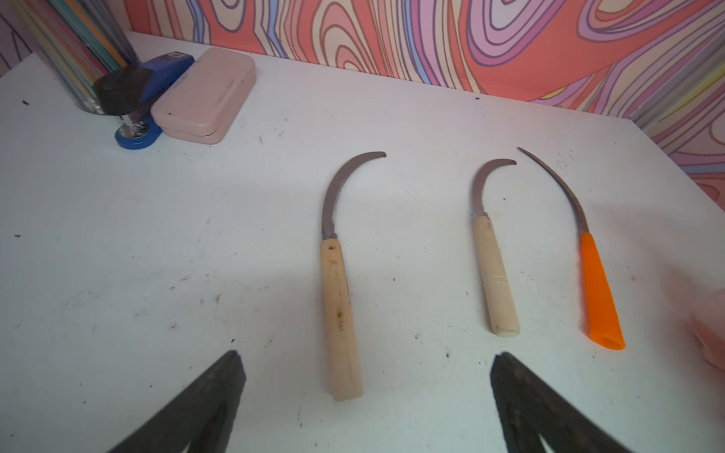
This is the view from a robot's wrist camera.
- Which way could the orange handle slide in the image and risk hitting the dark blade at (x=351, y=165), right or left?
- left
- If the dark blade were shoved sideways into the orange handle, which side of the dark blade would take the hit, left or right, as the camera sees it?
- right
